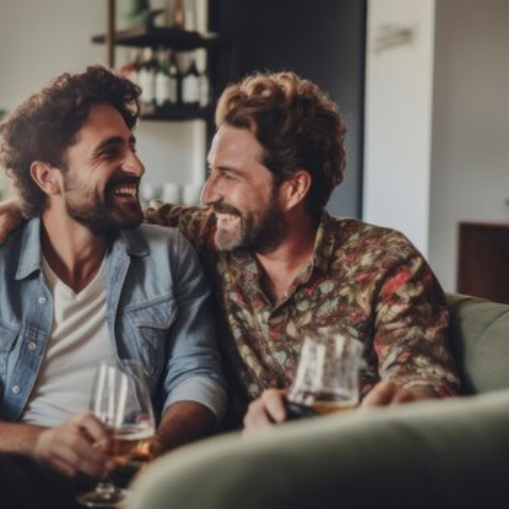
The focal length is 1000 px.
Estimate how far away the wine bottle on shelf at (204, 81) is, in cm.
566.4
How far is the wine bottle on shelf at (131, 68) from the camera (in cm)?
550.8
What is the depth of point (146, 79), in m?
5.531
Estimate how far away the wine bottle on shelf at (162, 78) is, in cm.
556.2
